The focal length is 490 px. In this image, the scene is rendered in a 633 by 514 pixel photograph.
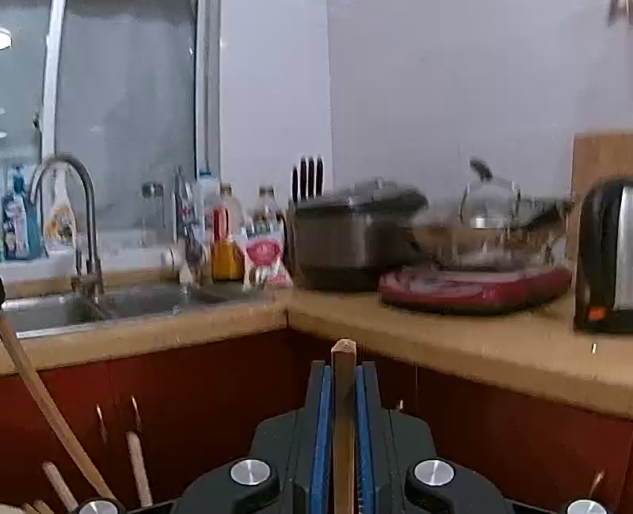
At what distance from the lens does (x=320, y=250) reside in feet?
3.653

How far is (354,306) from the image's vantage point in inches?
38.79

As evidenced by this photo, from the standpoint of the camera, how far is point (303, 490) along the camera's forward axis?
0.259ft

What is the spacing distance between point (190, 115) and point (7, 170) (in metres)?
0.672

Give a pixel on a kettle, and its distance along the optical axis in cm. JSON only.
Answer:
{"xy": [617, 269], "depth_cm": 59.8}

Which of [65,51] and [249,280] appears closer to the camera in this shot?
[249,280]

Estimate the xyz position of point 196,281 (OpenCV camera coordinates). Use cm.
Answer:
(-34.5, 7.0, 137.0)

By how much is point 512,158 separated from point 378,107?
55.2cm

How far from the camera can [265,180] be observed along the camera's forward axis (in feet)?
5.350

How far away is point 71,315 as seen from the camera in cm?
95.0

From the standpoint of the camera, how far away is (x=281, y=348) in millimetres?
1024

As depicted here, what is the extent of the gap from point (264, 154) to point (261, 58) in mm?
347

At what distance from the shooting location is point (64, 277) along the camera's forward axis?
1257mm

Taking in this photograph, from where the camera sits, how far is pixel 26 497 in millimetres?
696

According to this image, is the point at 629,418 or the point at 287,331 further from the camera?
the point at 287,331

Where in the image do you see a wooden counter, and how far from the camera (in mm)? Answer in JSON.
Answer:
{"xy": [621, 372], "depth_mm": 481}

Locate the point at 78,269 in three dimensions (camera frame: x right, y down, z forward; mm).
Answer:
(-608, 32, 1145)

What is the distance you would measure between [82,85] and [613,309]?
5.208 ft

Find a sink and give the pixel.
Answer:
[82, 309]
